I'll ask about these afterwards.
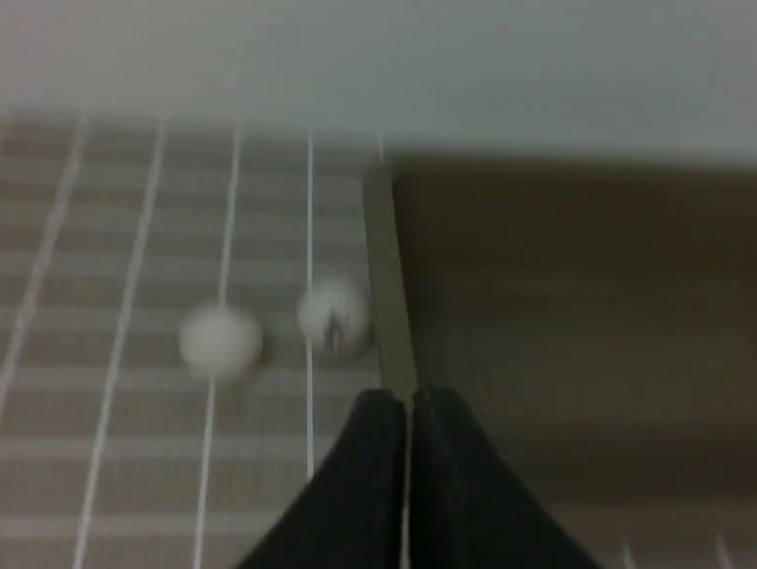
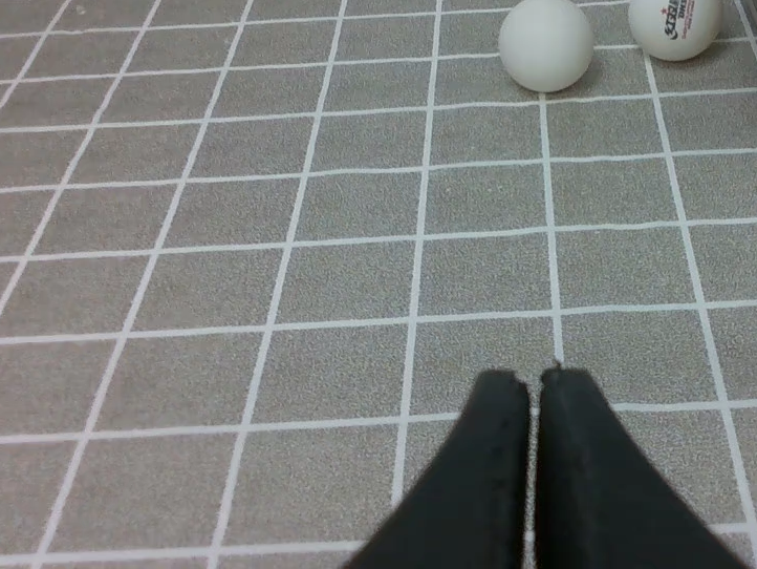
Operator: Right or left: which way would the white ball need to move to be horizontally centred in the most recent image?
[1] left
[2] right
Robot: [1] left
